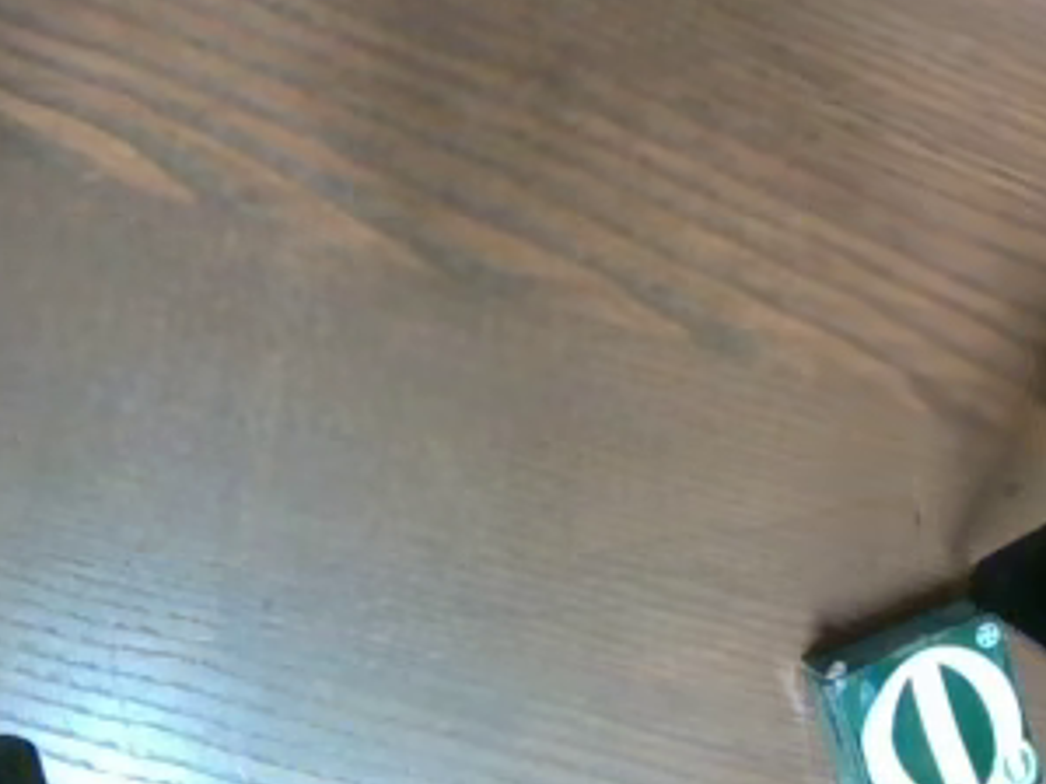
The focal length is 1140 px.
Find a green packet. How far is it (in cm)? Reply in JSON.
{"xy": [914, 684], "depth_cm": 36.0}
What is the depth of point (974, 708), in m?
0.363
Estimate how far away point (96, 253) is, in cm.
33.6
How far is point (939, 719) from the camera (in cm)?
36.1
